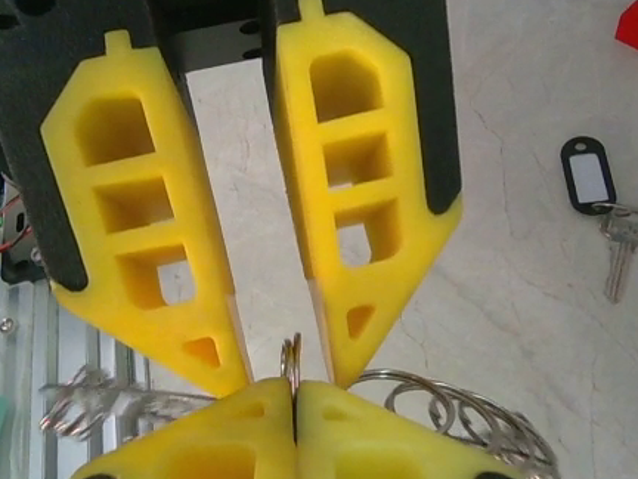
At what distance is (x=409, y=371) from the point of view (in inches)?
11.89

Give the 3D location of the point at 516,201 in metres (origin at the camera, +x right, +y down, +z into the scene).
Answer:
(0.108, -0.021, 0.324)

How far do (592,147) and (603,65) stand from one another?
5.8 cm

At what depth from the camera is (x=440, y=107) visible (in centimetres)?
9.2

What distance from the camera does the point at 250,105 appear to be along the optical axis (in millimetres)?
400

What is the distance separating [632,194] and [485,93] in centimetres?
10.1

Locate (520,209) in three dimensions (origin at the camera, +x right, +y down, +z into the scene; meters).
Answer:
(0.109, -0.017, 0.321)

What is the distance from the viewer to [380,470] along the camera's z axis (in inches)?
2.94

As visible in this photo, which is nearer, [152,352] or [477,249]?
[152,352]

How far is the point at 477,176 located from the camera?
1.100 feet

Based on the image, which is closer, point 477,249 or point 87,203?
point 87,203

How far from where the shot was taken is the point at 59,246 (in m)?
0.088

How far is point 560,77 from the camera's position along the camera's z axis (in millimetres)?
347

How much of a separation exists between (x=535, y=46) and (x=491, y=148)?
78mm

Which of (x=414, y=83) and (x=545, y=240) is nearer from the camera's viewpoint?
(x=414, y=83)

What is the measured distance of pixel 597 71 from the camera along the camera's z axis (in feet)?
1.123

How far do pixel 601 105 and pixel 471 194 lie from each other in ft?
0.296
